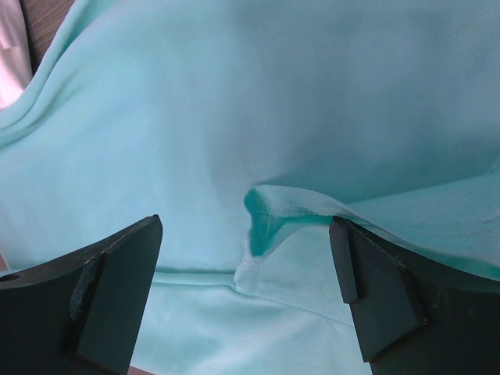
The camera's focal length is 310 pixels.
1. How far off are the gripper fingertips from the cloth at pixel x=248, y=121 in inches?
about 2.3 in
